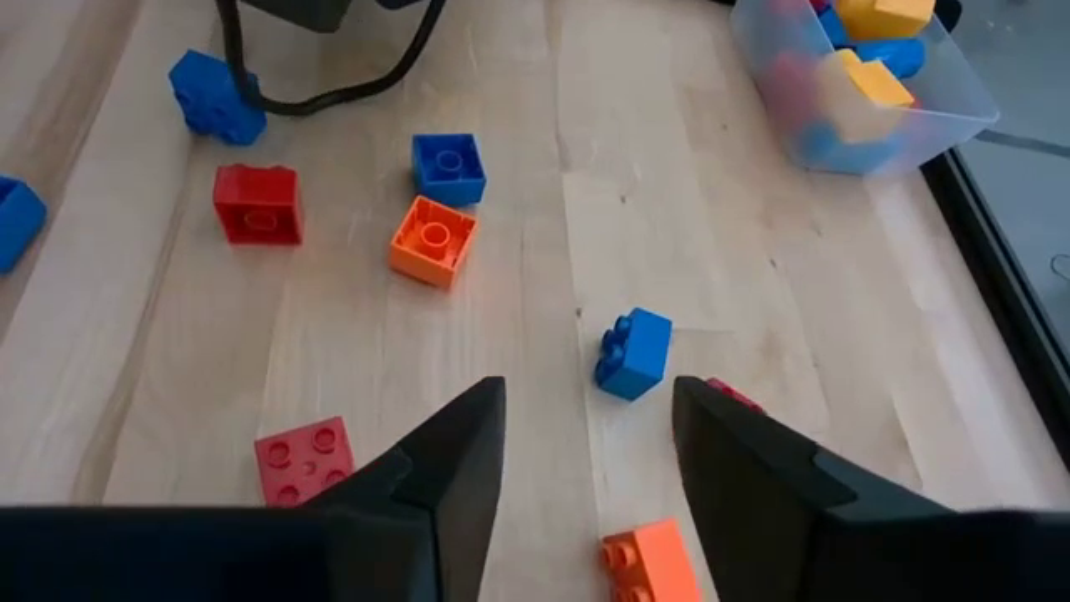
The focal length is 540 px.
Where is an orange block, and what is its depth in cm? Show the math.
Position in the image: (437, 233)
Opposite edges: (416, 278), (445, 207)
Span in pixels = sqrt((445 - 416)^2 + (278 - 207)^2) = 77 px
True span ≈ 3.7 cm
Distance = focal length * true span / span in pixels = 540 * 3.7 / 77 = 25.9 cm
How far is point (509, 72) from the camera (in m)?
0.348
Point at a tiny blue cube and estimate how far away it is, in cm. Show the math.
Position in the image: (447, 168)
Opposite edges: (413, 170), (484, 170)
Span in pixels = 484 - 413 = 71 px
True span ≈ 3.5 cm
Distance = focal length * true span / span in pixels = 540 * 3.5 / 71 = 26.6 cm
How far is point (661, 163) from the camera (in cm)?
34.7
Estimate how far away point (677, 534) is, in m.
0.208
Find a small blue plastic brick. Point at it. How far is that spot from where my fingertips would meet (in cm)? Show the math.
Where the fingertips would meet: pixel (590, 395), depth ≈ 10.9 cm
Small blue plastic brick: pixel (629, 370), depth ≈ 23.8 cm
Ahead = object depth - fingertip depth = 23.8 - 10.9 = 12.9 cm
Right of the fingertips ≈ 3.0 cm
Down from the fingertips ≈ 1.1 cm
Total distance = sqrt(ahead^2 + right^2 + down^2) = sqrt(12.9^2 + 3.0^2 + 1.1^2) = 13.3 cm
